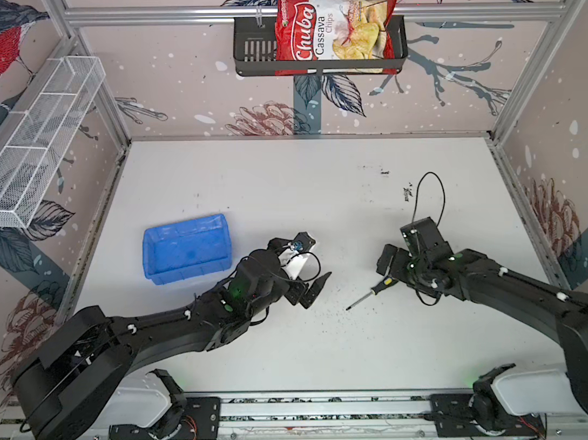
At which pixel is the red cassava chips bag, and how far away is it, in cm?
(309, 27), 89.0 cm
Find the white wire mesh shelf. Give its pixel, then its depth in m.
(16, 184), 0.726 m
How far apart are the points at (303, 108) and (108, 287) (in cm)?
71.5
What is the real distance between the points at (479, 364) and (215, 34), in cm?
98.3
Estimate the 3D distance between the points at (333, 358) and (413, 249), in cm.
30.5
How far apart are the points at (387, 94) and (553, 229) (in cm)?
57.1
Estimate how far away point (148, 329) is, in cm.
50.6
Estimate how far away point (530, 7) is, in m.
0.95
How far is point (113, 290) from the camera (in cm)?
90.8
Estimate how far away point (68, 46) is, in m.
0.95
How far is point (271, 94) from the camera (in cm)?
116.1
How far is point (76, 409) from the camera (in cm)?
41.3
